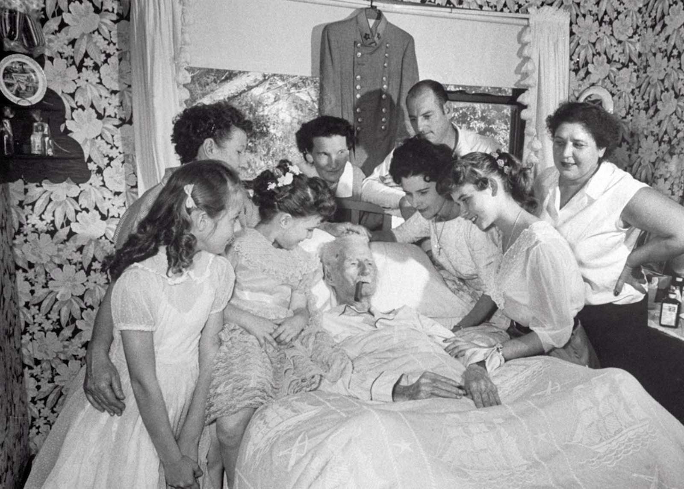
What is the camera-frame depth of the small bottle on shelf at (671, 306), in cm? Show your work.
Edges: (672, 284), (668, 327)
Actual span parallel to the image plane ~ 18.2 cm
Apparent span = sqrt((672 - 668)**2 + (327 - 284)**2) = 43 px
Focal length ~ 560 px
Distance from the camera = focal length * actual span / apparent span = 560 * 18.2 / 43 = 237.0 cm
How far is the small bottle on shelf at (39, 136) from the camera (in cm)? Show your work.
Edges: (38, 121), (36, 154)
Actual span parallel to the image plane ~ 14.4 cm
Apparent span = sqrt((38 - 36)**2 + (154 - 121)**2) = 33 px
Distance from the camera = focal length * actual span / apparent span = 560 * 14.4 / 33 = 244.4 cm
